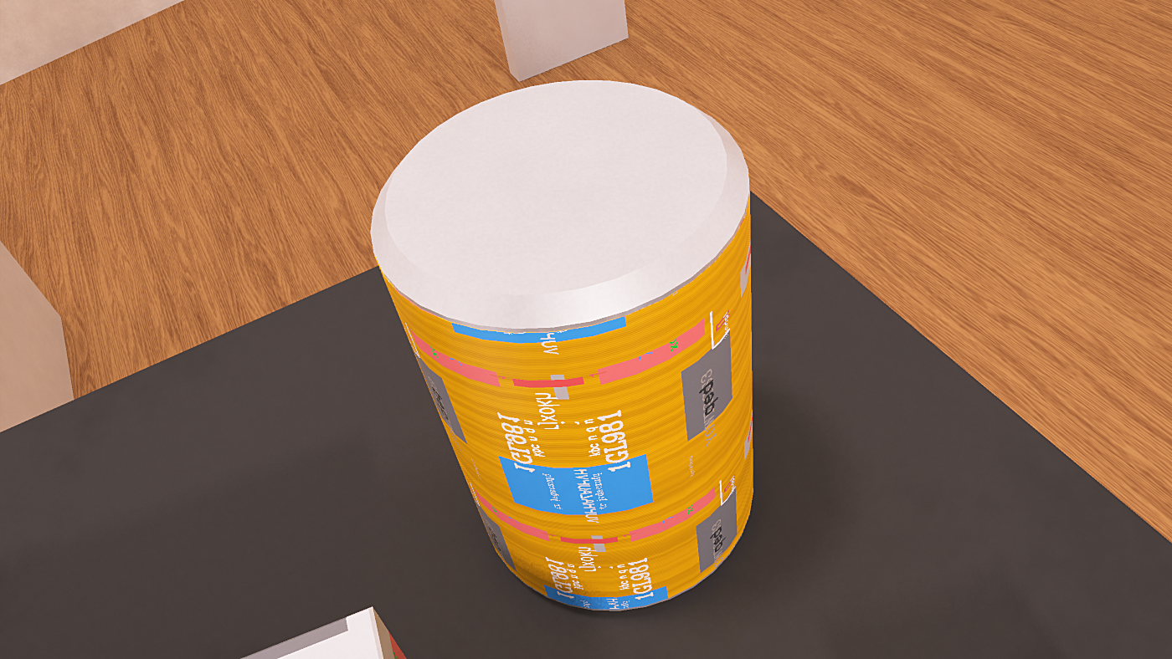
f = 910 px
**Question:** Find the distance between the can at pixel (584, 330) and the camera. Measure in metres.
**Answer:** 0.15

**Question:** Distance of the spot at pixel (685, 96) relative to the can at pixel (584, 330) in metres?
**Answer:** 1.99

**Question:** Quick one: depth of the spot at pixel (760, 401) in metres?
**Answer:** 0.27

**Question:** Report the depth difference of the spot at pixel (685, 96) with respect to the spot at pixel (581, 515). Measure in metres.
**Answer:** 1.87

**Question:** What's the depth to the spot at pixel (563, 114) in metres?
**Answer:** 0.19

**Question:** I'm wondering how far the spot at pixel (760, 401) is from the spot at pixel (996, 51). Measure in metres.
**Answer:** 2.04

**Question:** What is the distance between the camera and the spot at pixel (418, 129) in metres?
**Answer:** 2.12

